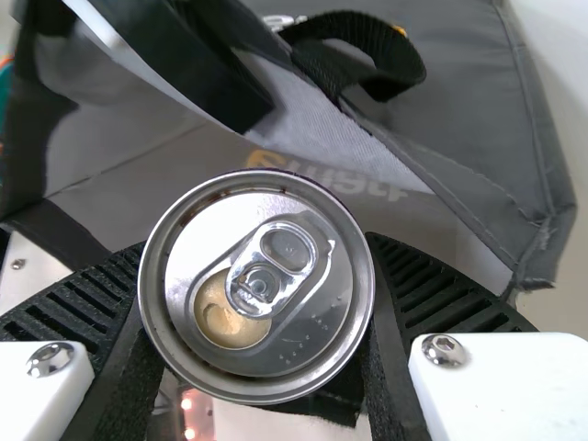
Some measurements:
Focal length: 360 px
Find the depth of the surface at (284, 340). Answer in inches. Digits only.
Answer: 3.3
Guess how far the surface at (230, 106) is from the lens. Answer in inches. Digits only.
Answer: 6.4
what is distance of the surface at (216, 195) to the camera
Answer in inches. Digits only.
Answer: 3.5
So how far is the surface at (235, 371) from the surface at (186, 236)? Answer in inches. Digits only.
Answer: 1.3
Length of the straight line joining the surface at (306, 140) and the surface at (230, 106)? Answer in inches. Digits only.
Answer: 1.7
